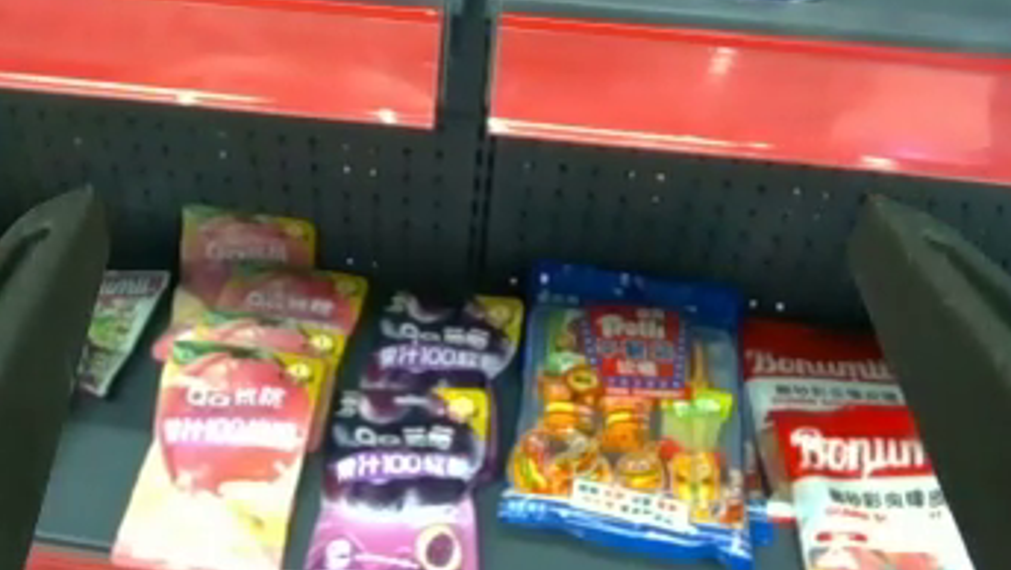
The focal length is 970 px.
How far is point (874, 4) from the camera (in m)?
0.325
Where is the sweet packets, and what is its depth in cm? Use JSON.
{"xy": [415, 445], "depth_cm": 65.9}
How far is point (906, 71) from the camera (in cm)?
31.0
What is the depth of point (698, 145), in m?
0.322
